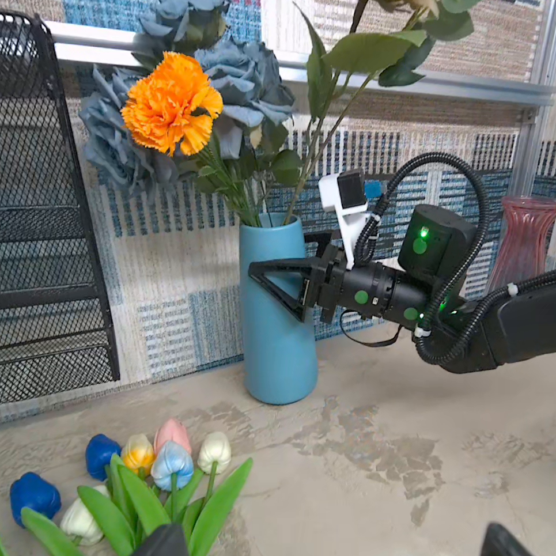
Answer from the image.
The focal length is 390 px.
the orange marigold aperture needed: 0.072 m.
foreground pick, the orange marigold vs the blue vase: The orange marigold.
